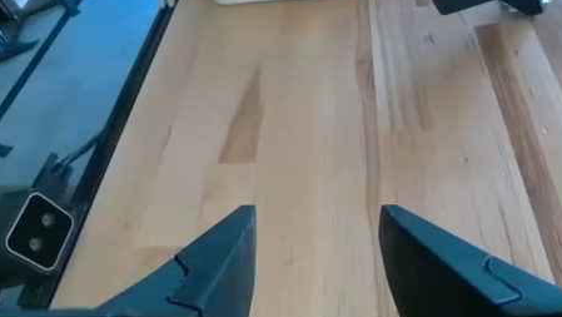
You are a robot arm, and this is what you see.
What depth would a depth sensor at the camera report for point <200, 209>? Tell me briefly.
301 mm from the camera.
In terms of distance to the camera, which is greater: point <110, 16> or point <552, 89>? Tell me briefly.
Probably point <110, 16>.
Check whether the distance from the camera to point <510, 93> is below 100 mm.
No
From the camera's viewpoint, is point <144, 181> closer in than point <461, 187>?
No
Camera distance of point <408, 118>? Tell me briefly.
307 mm, roughly.
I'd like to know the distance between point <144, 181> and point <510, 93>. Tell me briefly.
Close to 291 mm.
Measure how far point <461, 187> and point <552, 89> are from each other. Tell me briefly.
~110 mm
